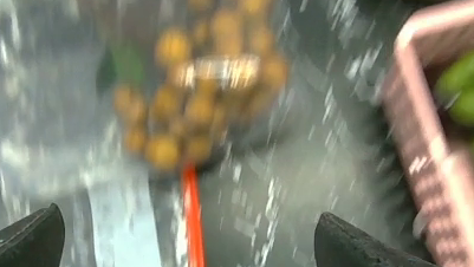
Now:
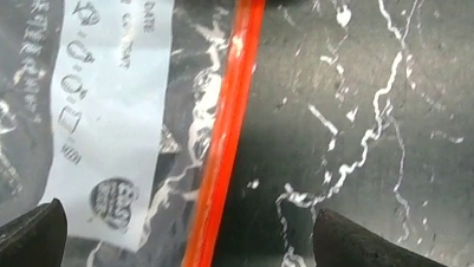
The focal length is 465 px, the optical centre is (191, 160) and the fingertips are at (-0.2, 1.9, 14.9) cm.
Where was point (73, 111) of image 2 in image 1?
[109, 263]
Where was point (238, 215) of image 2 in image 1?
out of view
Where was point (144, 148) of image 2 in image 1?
out of view
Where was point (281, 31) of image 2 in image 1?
[207, 193]
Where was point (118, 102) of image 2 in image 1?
[132, 250]
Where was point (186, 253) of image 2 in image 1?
out of view
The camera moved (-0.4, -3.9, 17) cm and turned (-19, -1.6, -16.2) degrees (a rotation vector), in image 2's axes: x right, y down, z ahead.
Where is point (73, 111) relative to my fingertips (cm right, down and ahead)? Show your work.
In image 1: (109, 263)
Lens distortion: small
With the camera's turn undone = (109, 263) rotated by (19, 1.6, 16.2) degrees = (120, 84)
Parallax in x = 120 − 73 = 47 px
Pixels from centre = 120 − 191 = -71 px
Depth = (focal length × move right − pixels from centre × move ahead) ÷ parallax = (465 × (-0.4) − (-71) × 17) ÷ 47 = (-186 − (-1207)) ÷ 47 = 1021 ÷ 47 = 21.7 cm
Right of the camera = (x − centre x) × depth ÷ focal length = (73 − 191) × 21.7 ÷ 465 = -5.5 cm
Down from the camera = (y − centre y) × depth ÷ focal length = (111 − 160) × 21.7 ÷ 465 = -2.3 cm
Offset = (right, down, depth) − fingertips = (-5.5, -2.3, 21.7) − (-0.2, 1.9, 14.9) = (-5.3, -4.2, 6.8) cm
Between the fingers? no
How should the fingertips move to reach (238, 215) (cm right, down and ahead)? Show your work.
In image 1: out of view, so can't triangulate
Depth by eye ≈ 21.0 cm
Right of the camera = (x − centre x) × depth ÷ focal length = (238 − 191) × 21.0 ÷ 465 = 2.1 cm
Down from the camera = (y − centre y) × depth ÷ focal length = (215 − 160) × 21.0 ÷ 465 = 2.5 cm
Offset = (right, down, depth) − fingertips = (2.1, 2.5, 21.0) − (-0.2, 1.9, 14.9) = (2.3, 0.6, 6.1) cm
Between the fingers? no
